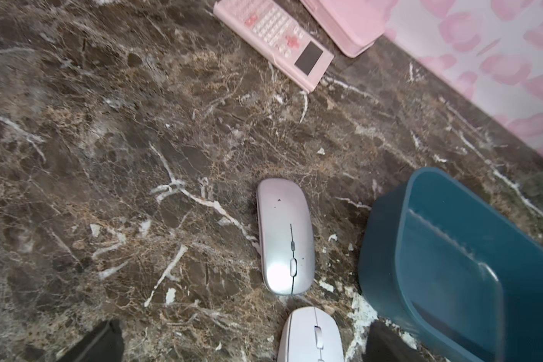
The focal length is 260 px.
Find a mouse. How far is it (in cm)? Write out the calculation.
Position in the image: (284, 216)
Endpoints: (259, 238), (313, 234)
Size in the image = sqrt((313 - 259)**2 + (238 - 234)**2) = 54 px
True size ~ 5.6 cm
Depth = focal length * true size / size in the image = 260 * 5.6 / 54 = 27.0 cm
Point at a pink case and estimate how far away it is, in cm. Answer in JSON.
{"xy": [353, 23], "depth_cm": 38.7}
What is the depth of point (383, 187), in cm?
34.0
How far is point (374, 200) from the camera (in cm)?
33.0
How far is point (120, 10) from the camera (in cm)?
29.4
